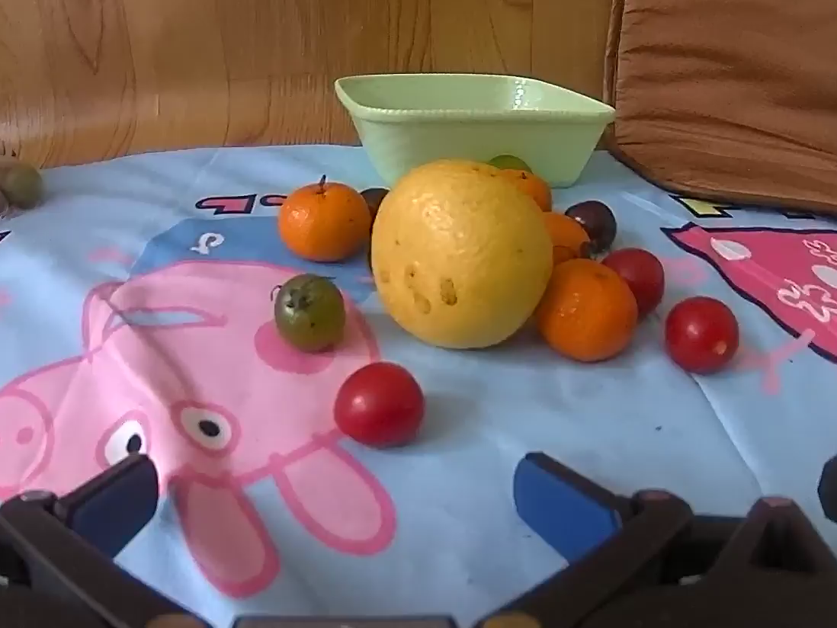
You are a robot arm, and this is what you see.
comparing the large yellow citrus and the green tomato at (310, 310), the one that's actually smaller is the green tomato.
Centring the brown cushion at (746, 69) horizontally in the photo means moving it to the left.
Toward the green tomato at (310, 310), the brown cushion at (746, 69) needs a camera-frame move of 38.1 centimeters to the left, 23.1 centimeters down and 19.0 centimeters back.
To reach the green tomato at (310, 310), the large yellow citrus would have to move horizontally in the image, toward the left.
